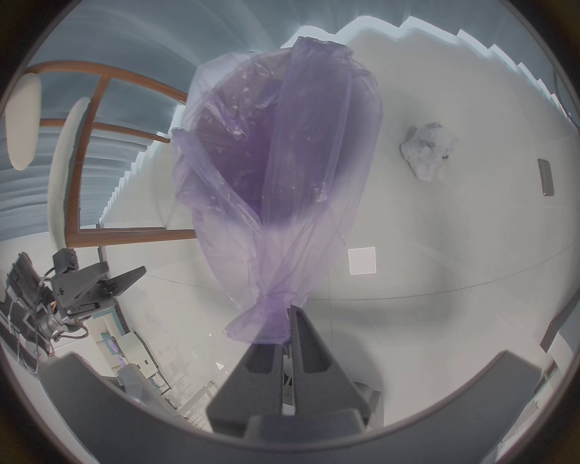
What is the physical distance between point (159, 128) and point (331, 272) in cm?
90.1

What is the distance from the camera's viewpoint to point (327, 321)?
1.238 feet

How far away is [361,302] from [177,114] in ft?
3.380

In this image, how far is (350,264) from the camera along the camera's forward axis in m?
0.345

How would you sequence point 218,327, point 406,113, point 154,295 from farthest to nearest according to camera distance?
point 154,295 → point 218,327 → point 406,113

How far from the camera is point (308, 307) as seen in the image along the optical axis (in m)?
0.394

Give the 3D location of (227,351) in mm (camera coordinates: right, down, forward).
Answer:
(-267, 519, 555)

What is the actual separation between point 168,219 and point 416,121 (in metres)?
0.944

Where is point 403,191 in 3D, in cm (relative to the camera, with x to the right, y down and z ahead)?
(25.1, -8.7, 28.7)

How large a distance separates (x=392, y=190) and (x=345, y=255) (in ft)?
0.593

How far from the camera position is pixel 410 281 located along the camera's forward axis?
295mm

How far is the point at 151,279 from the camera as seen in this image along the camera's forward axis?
0.758 m

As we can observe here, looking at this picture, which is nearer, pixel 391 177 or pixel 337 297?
pixel 391 177

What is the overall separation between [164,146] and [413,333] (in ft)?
3.962

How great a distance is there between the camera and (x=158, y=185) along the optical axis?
0.628m

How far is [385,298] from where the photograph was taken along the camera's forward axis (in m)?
0.320

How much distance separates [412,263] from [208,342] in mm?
858

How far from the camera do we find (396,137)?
0.904 feet

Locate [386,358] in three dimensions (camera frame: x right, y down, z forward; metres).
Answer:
(0.280, 0.357, 0.321)

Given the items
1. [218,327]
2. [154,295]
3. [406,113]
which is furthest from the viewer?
[154,295]

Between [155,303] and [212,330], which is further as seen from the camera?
[155,303]

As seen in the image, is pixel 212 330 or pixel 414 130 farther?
pixel 212 330

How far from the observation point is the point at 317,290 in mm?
380
